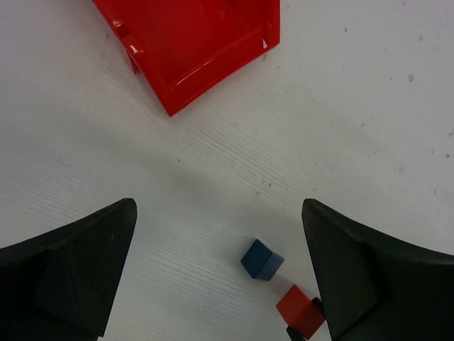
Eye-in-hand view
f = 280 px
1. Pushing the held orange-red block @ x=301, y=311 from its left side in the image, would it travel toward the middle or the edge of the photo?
The edge
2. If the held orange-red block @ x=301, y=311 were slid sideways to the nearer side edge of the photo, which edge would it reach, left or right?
Right
